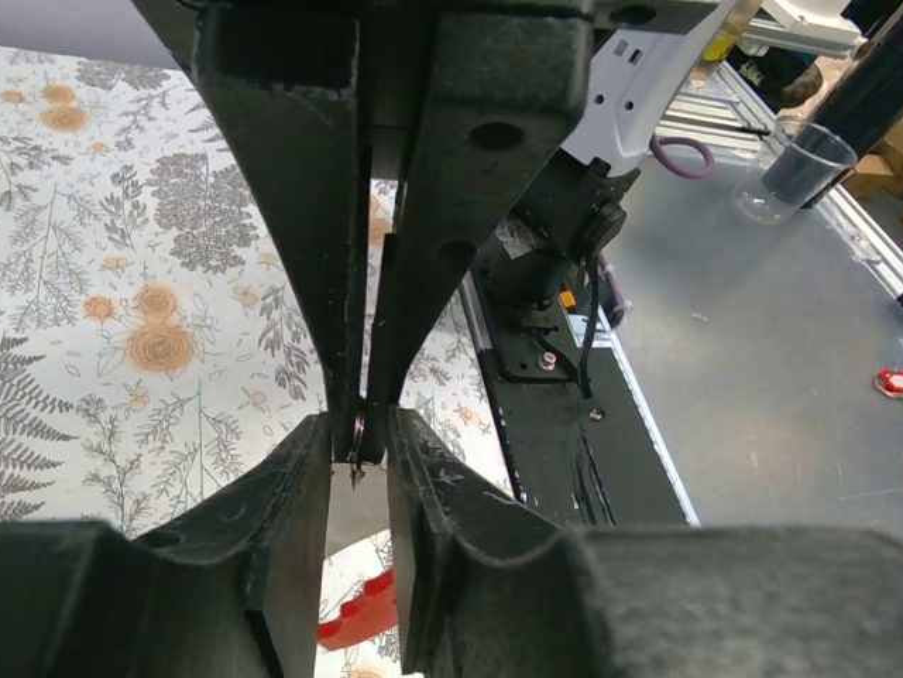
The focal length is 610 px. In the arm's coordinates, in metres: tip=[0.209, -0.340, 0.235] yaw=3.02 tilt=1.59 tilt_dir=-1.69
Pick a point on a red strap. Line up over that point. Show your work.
Red strap: at (368, 608)
Spot straight below the gripper: (356, 421)
Offset right in the image ≈ 0.027 m
Offset up in the image ≈ -0.006 m
Image right, in the arm's axes = (cos(yaw), sin(yaw)) = (cos(3.02), sin(3.02)) = (-0.993, 0.121)
Image up, in the arm's axes = (-sin(yaw), cos(yaw)) = (-0.121, -0.993)
Move = offset right × image right + offset up × image up = 0.027 × (-0.993, 0.121) + (-0.006) × (-0.121, -0.993) = (-0.026, 0.009) m
Goal = tip + move = (0.209, -0.340) + (-0.026, 0.009) = (0.183, -0.331) m
Distance to move = √((-0.026)² + 0.009²) = 0.028 m
Lined up before the move (within 0.02 m)? 0.028 ≥ 0.02, so no
